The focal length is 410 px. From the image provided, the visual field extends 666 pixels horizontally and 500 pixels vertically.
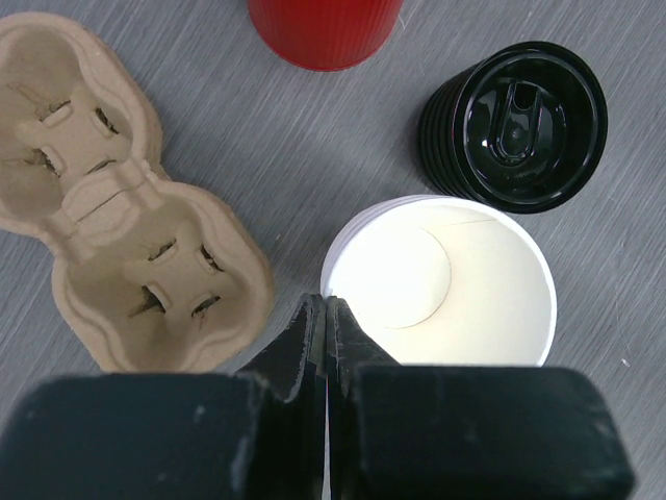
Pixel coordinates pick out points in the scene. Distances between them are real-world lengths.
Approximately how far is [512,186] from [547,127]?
41 mm

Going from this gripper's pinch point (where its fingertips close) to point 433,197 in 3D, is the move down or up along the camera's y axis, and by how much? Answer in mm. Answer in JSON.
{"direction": "up", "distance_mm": 39}

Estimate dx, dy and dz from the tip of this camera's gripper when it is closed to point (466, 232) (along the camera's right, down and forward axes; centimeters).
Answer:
(6.0, -2.6, 2.5)

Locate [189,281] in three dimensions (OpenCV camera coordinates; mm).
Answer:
(-94, 19, 266)

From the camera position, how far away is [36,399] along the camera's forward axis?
3.3 centimetres

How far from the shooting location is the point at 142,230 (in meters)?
0.23

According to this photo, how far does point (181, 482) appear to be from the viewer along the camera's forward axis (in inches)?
1.13

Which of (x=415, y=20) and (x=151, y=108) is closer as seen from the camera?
(x=151, y=108)

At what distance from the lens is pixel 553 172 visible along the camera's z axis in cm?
23.5

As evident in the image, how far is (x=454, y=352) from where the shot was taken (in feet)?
0.61

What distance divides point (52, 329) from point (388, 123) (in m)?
0.28

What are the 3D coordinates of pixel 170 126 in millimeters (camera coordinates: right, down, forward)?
(-113, -86, 279)

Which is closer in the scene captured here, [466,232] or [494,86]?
[466,232]

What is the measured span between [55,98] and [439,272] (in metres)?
0.25

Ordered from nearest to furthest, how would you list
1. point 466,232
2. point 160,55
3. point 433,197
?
point 433,197 → point 466,232 → point 160,55

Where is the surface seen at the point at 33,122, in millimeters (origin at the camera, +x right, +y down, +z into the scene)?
(-187, -81, 251)

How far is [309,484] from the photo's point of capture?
7.6 cm

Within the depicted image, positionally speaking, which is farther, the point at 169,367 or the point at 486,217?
the point at 169,367

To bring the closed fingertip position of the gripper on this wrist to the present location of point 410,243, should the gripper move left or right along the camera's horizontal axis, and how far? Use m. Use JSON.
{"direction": "right", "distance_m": 0.041}

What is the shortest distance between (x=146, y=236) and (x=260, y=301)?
80 millimetres

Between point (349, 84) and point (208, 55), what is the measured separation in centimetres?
9.8

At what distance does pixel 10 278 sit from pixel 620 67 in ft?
1.51

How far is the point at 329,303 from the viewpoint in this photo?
131 mm

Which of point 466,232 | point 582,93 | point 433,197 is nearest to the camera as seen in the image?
point 433,197

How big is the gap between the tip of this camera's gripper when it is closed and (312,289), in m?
0.14

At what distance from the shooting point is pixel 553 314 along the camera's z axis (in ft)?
0.51

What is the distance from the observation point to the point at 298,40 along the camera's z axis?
0.799ft
